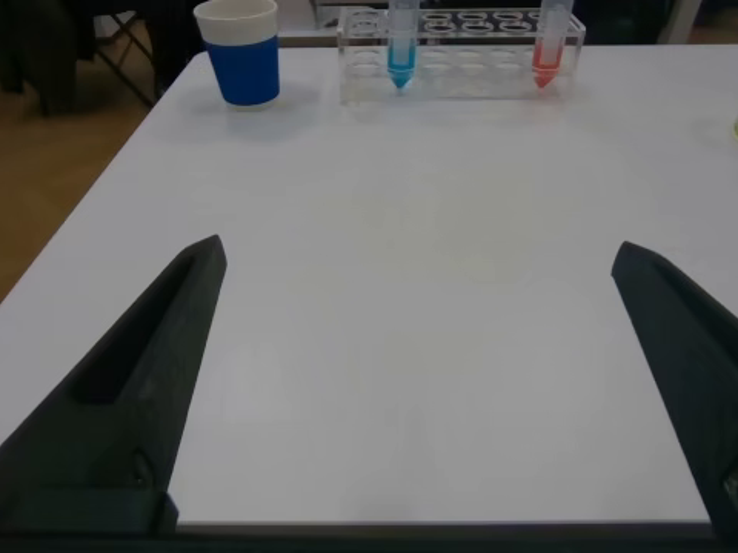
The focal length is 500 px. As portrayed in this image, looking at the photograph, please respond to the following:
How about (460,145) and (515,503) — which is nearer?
(515,503)

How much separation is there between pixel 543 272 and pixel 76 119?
235.2 cm

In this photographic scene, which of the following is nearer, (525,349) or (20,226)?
(525,349)

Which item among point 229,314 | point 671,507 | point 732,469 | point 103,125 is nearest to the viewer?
point 732,469

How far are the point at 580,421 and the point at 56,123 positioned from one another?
2432 mm

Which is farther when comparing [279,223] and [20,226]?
[20,226]

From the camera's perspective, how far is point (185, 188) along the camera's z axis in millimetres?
402

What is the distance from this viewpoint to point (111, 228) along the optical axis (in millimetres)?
363

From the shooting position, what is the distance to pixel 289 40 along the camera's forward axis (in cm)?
198.2

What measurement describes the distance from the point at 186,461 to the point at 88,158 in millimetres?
1972

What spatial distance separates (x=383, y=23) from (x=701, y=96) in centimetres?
34.6

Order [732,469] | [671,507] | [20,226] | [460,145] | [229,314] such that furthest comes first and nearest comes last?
[20,226]
[460,145]
[229,314]
[671,507]
[732,469]

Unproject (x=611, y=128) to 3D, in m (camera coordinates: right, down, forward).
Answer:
(0.231, -0.141, 0.466)

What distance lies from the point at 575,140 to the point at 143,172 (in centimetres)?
38.2

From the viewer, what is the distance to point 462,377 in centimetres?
26.4

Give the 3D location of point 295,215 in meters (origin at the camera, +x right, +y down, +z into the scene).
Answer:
(-0.054, -0.045, 0.371)

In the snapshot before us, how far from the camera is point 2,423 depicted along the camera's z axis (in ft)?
0.812

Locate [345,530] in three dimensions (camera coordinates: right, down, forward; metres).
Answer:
(-0.010, 0.108, 0.210)

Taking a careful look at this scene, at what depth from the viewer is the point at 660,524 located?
20.8 centimetres

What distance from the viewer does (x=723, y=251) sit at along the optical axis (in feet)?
1.099

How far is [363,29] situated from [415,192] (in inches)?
8.37

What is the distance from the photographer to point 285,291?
0.313m

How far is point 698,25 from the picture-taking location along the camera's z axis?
286.3 centimetres
